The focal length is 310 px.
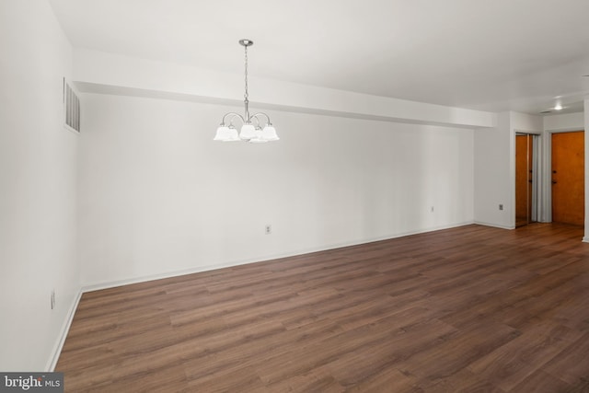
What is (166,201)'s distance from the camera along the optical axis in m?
4.01

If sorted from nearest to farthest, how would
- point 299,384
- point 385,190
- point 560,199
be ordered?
point 299,384 < point 385,190 < point 560,199

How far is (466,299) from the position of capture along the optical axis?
328cm

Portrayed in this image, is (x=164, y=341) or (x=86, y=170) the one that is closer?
(x=164, y=341)

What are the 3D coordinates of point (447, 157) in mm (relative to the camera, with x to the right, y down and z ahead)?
(3382, -853, 6949)

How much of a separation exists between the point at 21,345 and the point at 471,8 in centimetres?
367

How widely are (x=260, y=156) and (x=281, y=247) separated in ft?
4.74

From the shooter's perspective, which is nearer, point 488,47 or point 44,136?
point 44,136

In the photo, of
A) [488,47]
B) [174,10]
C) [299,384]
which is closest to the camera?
[299,384]

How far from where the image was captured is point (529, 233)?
6367 mm

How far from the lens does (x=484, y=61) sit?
359 cm

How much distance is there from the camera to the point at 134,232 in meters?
3.85

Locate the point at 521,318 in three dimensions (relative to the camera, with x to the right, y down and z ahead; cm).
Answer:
(205, 111, 284)

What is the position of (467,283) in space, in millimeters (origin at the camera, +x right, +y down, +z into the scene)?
(2047, 1032, 3715)

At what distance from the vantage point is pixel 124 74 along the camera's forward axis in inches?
133

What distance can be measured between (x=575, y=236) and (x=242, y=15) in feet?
23.4

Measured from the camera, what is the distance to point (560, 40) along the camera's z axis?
302 centimetres

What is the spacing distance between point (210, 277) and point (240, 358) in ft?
6.09

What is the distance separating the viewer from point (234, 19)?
8.52 feet

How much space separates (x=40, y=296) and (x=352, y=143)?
185 inches

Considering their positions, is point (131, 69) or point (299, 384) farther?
point (131, 69)

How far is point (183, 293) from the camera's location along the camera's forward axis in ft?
11.6

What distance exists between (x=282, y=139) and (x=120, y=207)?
7.88 ft
